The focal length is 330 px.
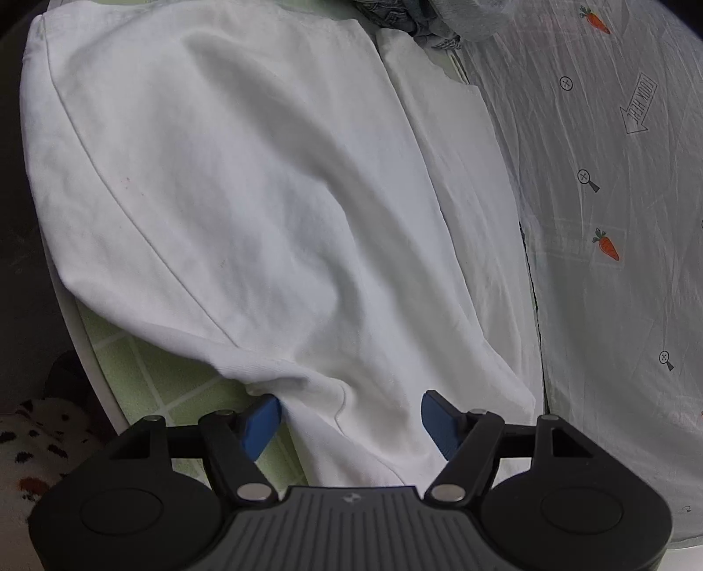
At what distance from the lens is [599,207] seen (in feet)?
1.514

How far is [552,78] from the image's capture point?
1.297 feet

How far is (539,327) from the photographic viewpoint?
0.634 m

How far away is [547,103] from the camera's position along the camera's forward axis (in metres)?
0.431

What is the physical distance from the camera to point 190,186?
129 mm

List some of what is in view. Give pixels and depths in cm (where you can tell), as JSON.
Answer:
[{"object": "carrot-printed pale sheet", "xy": [615, 264], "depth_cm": 47.6}, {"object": "white trousers", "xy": [264, 211]}]

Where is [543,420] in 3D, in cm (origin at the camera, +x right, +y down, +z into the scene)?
(6.0, 3.1, 8.7)

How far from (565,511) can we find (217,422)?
0.312ft

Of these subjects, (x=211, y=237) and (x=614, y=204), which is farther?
(x=614, y=204)

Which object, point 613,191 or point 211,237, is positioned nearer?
point 211,237

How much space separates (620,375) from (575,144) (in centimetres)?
48.0

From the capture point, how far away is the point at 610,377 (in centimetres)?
54.1

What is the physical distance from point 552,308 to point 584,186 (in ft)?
0.859

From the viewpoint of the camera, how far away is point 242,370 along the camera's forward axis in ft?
0.418

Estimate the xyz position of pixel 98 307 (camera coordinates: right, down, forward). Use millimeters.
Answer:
(-95, -5, 97)

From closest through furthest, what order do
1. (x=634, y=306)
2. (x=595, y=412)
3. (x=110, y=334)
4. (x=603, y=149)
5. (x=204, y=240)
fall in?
(x=110, y=334)
(x=204, y=240)
(x=603, y=149)
(x=634, y=306)
(x=595, y=412)

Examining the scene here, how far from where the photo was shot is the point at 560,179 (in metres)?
0.493

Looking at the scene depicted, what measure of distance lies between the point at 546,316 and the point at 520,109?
429 millimetres
